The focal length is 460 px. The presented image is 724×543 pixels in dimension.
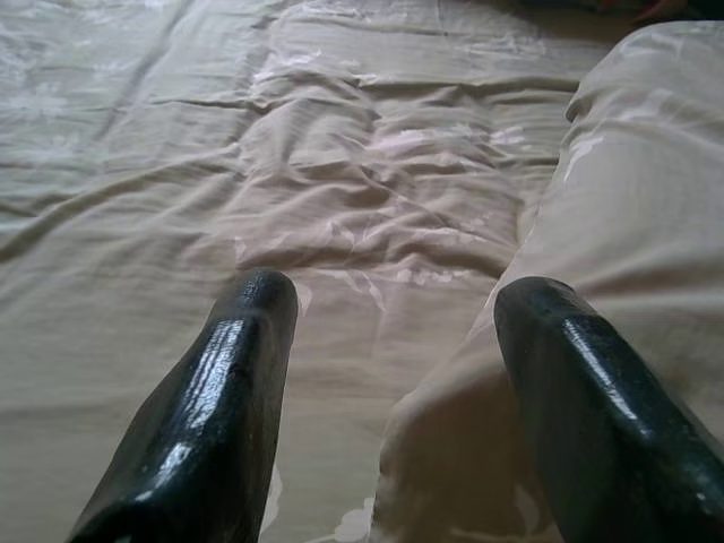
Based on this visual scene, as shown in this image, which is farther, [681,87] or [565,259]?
[681,87]

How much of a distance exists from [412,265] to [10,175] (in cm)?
38.3

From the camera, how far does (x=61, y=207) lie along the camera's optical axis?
0.401 metres

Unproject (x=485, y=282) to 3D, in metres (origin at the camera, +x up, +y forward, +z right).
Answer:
(-0.009, 0.382, 0.100)

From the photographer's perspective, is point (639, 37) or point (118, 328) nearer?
point (118, 328)

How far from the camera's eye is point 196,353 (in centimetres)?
6.8

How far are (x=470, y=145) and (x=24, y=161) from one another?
1.524 ft

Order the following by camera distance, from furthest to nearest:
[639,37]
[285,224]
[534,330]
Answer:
[639,37] → [285,224] → [534,330]

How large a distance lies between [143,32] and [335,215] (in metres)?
0.487

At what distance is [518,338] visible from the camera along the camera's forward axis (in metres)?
0.094

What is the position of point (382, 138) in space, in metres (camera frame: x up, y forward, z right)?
(0.153, 0.525, 0.019)

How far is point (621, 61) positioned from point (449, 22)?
35.5cm

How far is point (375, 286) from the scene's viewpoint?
0.370 metres

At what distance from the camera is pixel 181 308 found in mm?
337

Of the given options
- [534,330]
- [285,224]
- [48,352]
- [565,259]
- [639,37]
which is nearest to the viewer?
[534,330]

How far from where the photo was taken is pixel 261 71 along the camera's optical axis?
608mm

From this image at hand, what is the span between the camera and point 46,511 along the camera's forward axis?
0.239 meters

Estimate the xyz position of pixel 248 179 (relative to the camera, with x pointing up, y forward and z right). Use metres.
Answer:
(0.091, 0.451, -0.116)

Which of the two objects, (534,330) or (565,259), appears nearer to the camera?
(534,330)

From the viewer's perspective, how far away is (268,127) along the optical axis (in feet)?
1.699

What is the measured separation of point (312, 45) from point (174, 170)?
34.2 centimetres

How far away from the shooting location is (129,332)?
0.319 meters

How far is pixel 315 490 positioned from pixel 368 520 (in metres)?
0.034
